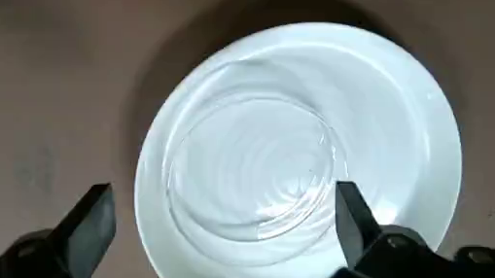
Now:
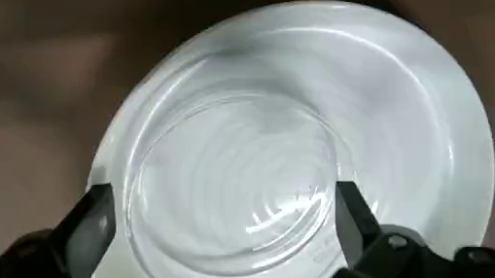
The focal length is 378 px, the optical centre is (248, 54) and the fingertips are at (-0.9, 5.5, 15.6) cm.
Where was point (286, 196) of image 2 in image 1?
[291, 179]
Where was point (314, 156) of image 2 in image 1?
[314, 146]
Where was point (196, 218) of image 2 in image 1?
[219, 194]
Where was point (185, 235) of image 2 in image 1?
[211, 207]
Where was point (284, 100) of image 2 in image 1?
[290, 101]
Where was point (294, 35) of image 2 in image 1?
[300, 48]
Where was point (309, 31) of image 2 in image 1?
[312, 46]
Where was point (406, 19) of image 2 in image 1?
[393, 41]
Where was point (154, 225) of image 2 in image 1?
[186, 198]
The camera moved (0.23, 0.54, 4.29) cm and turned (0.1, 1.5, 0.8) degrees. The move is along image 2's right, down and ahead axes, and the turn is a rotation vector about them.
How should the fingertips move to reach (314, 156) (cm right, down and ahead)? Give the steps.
Match in image 1: (314, 146)
Lens distortion: small
Without the rotation = (314, 146) rotated by (-0.1, -1.5, -0.8) degrees = (305, 145)
Shift in y = 145 - 156 = -11 px
Pixels from centre = 145 - 54 = 91 px
Depth = (focal length * move down - pixels from centre * move ahead) / shift = (378 * 0.54 - 91 * 4.29) / (-11) = (204.12 - 390.39) / (-11) = -186.27 / (-11) = 16.9 cm
Right of the camera = (x - centre x) * depth / focal length = (314 - 248) * 16.9 / 378 = 3.0 cm
Down from the camera = (y - centre y) * depth / focal length = (156 - 54) * 16.9 / 378 = 4.6 cm
Offset = (right, down, depth) - fingertips = (3.0, 4.6, 16.9) - (-0.9, 5.5, 15.6) = (3.9, -0.9, 1.3) cm
If I closed now, would that point be between the fingertips? maybe
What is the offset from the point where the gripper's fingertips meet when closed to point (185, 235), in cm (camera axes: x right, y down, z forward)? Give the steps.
Match in image 1: (211, 207)
Lens distortion: small
Without the rotation = (211, 207) rotated by (-0.1, -1.5, -0.8) degrees = (203, 209)
Shift in y = 209 - 235 = -26 px
Pixels from centre = 209 - 54 = 155 px
Depth = (focal length * move down - pixels from centre * move ahead) / shift = (378 * 0.54 - 155 * 4.29) / (-26) = (204.12 - 664.95) / (-26) = -460.83 / (-26) = 17.7 cm
Right of the camera = (x - centre x) * depth / focal length = (185 - 248) * 17.7 / 378 = -2.9 cm
Down from the camera = (y - centre y) * depth / focal length = (235 - 54) * 17.7 / 378 = 8.5 cm
Offset = (right, down, depth) - fingertips = (-2.9, 8.5, 17.7) - (-0.9, 5.5, 15.6) = (-2.0, 3.0, 2.1) cm
If I closed now, would that point be between the fingertips? no
